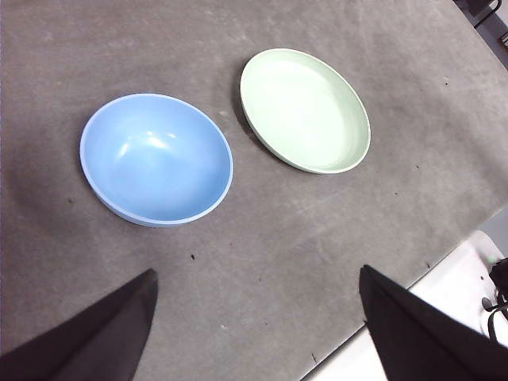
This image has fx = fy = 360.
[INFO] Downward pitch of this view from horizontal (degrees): 55°
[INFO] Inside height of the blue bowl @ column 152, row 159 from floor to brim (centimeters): 4.9 cm
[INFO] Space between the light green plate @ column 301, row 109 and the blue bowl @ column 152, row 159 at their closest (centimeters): 6.5 cm
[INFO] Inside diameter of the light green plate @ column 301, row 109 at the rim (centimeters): 19.1 cm
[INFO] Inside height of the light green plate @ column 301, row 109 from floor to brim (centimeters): 1.9 cm
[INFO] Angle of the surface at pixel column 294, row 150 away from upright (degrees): 87°
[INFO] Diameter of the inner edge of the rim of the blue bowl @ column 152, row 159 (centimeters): 13.1 cm
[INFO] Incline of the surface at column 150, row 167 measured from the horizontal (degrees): 5°
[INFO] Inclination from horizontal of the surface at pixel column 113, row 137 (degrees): 59°
